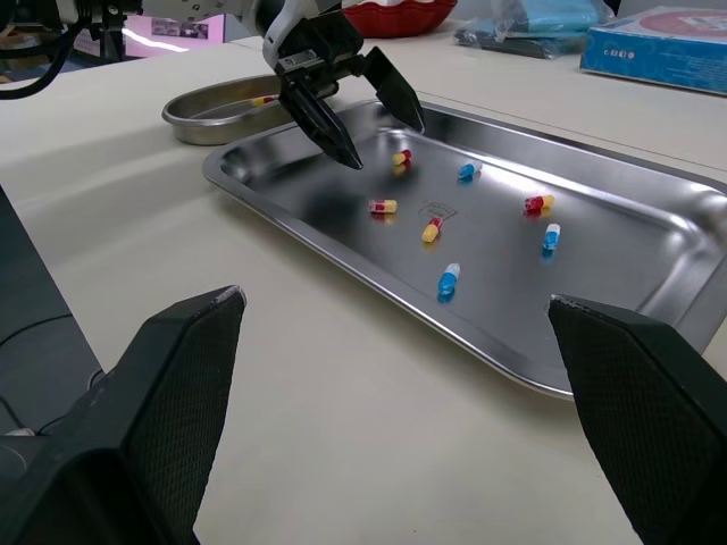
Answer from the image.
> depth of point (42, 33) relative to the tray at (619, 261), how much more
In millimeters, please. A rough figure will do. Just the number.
45
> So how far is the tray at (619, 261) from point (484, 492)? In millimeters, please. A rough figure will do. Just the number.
158
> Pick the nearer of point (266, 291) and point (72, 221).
point (266, 291)
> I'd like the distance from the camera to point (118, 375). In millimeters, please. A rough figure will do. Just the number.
63
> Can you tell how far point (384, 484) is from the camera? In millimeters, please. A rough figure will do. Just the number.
151
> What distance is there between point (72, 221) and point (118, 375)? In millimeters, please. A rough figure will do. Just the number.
303
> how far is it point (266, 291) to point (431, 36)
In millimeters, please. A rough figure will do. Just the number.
675
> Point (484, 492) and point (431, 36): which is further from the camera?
point (431, 36)
